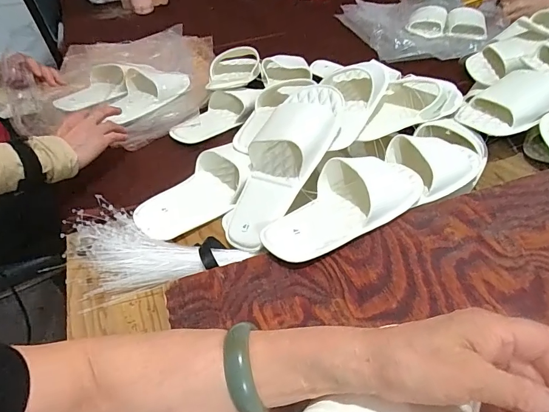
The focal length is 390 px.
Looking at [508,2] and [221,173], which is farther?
[508,2]

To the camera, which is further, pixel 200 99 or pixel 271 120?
pixel 200 99

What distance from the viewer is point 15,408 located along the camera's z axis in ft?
0.80

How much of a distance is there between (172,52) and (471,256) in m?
0.84

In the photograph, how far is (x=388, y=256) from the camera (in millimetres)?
424

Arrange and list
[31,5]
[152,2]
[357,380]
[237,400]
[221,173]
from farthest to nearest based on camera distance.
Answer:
[31,5], [152,2], [221,173], [237,400], [357,380]

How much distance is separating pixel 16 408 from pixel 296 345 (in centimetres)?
18.1

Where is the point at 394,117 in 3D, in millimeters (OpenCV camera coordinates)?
(189, -140, 609)

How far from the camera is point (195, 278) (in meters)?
0.41

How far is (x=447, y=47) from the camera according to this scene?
912mm

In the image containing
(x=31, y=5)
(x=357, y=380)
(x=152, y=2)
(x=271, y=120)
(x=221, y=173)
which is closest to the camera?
(x=357, y=380)

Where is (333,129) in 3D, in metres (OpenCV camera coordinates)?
(0.074, -0.097, 0.490)

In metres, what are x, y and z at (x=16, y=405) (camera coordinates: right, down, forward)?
(-0.163, 0.126, 0.243)

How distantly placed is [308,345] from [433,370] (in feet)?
0.26

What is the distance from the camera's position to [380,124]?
58.4cm

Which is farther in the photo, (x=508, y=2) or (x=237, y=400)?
(x=508, y=2)

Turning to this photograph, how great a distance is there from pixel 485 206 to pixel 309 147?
23.1 centimetres

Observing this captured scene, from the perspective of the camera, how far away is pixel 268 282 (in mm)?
399

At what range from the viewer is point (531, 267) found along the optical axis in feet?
1.34

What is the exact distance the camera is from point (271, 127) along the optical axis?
496 mm

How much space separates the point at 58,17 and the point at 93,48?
0.76 m

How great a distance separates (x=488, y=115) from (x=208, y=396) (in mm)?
609

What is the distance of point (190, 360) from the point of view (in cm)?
27.1
